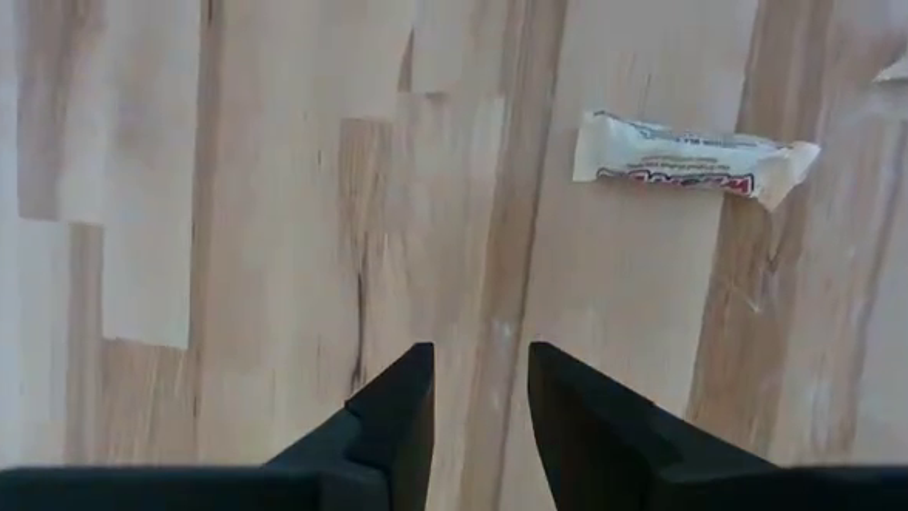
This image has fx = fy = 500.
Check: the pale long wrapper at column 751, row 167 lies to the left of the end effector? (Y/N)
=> N
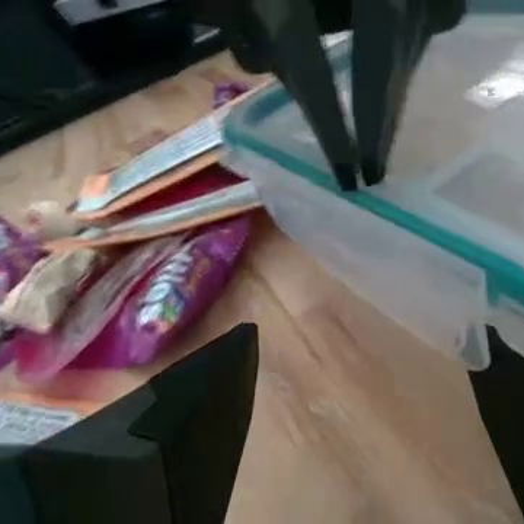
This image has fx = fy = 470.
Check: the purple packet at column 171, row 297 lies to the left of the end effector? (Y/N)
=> Y
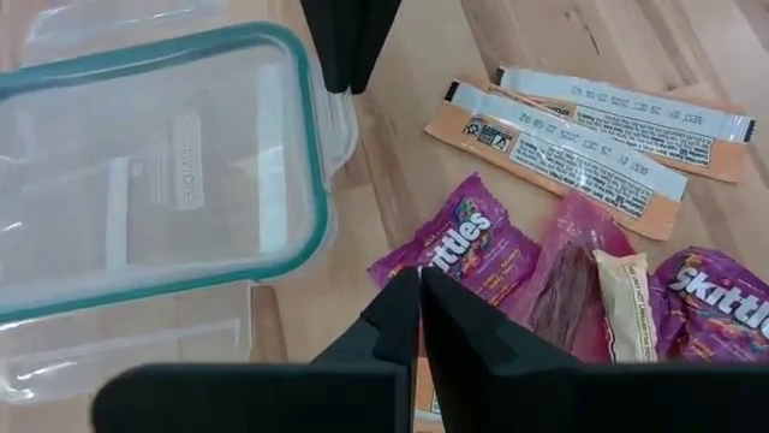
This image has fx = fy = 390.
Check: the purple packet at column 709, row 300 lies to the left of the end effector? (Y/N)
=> N
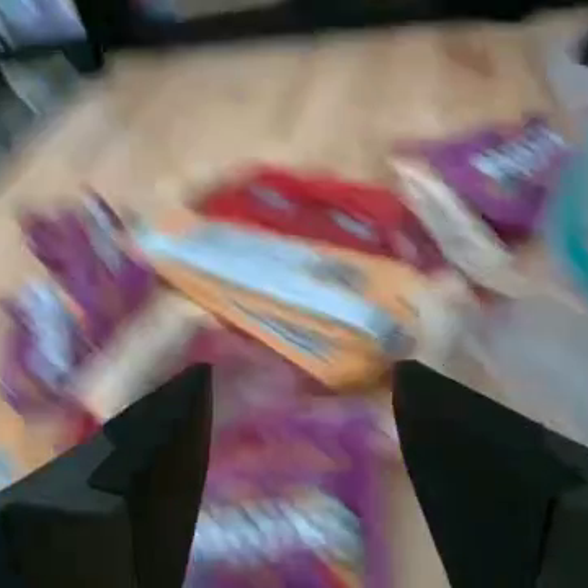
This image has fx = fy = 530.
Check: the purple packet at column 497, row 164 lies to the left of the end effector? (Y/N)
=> N
